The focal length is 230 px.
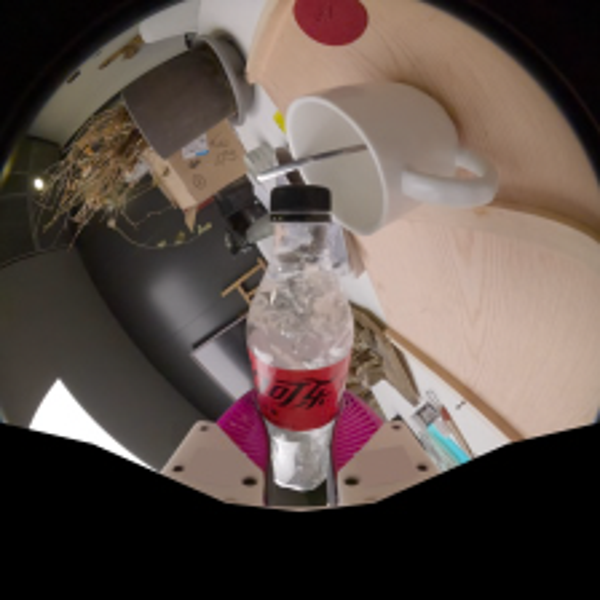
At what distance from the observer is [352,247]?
1.218 feet

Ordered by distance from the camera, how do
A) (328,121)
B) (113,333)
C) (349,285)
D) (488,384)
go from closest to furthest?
(328,121), (488,384), (349,285), (113,333)

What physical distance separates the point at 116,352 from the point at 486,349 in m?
2.809

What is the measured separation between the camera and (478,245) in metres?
0.141

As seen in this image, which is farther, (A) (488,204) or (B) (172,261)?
(B) (172,261)

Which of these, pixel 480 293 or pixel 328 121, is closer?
pixel 328 121

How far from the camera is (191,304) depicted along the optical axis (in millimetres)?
2359

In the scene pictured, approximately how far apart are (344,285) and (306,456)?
508 millimetres

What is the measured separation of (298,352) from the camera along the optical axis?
9.2 cm

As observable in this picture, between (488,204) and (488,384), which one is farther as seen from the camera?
(488,384)

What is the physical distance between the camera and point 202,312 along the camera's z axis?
7.907 feet

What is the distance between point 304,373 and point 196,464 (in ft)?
0.194

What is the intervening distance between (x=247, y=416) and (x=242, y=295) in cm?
243.8

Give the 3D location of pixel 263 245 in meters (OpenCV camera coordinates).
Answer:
(-0.278, -0.396, 1.686)

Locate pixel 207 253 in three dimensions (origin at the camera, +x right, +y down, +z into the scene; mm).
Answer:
(-974, -473, 2264)

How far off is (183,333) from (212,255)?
3.128 feet

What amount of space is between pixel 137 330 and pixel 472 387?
2.993m

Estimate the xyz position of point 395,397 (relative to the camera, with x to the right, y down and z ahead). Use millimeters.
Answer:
(389, 412, 856)

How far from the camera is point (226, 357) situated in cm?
251.5

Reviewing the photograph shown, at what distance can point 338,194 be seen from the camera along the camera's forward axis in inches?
5.97

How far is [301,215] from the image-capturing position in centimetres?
9.0

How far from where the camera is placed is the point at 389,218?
0.345 feet

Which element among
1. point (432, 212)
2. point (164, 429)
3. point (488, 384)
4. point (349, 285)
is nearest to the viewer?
point (432, 212)
